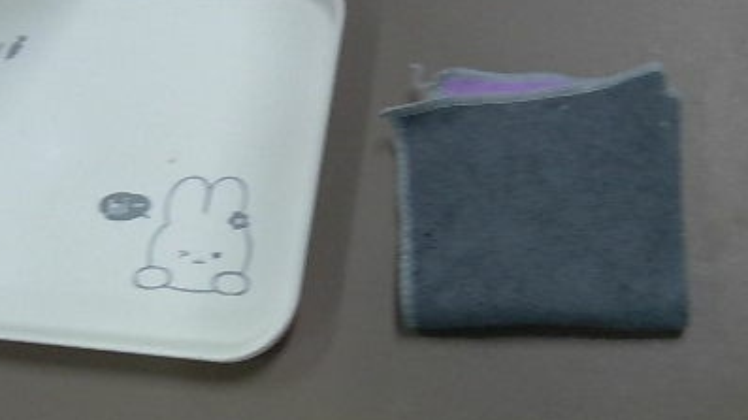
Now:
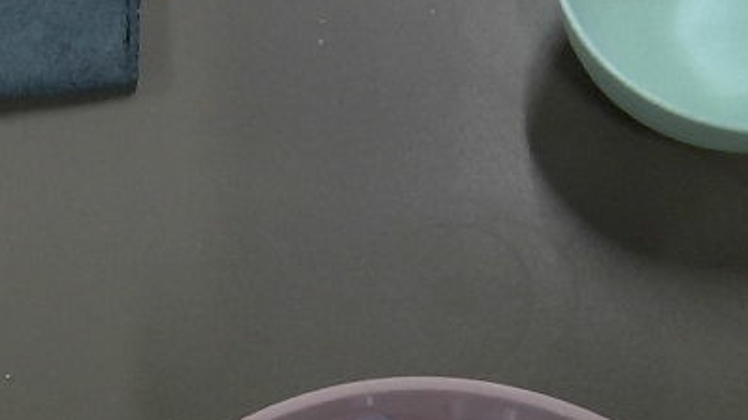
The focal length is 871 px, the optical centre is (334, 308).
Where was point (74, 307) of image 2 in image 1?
out of view
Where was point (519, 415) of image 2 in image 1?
out of view
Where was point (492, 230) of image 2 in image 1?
out of view
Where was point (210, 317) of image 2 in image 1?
out of view
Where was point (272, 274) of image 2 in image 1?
out of view
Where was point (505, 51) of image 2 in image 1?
out of view
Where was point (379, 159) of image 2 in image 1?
out of view
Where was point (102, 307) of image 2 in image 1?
out of view
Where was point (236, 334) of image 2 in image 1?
out of view
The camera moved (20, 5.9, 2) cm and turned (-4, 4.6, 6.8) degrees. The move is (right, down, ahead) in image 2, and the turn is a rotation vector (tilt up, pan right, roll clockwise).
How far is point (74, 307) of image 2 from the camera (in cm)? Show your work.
In image 1: out of view, so can't triangulate
Depth ≈ 34.1 cm
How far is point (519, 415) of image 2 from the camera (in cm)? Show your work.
In image 1: out of view, so can't triangulate
Depth ≈ 21.4 cm
